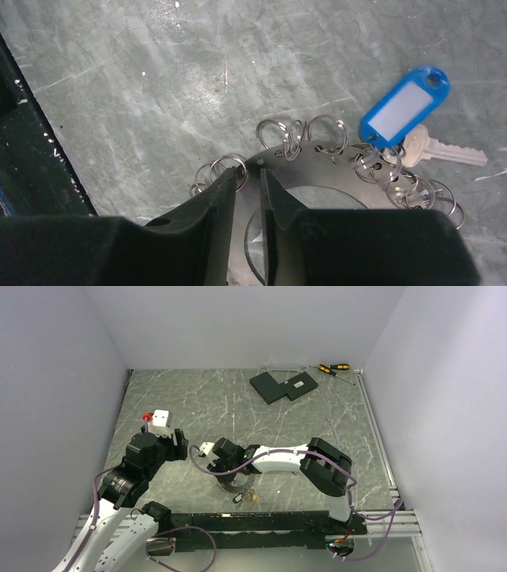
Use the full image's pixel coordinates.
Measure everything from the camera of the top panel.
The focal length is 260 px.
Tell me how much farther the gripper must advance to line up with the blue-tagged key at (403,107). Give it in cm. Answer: Approx. 1.4cm
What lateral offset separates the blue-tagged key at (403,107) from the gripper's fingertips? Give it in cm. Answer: Right 7.8cm
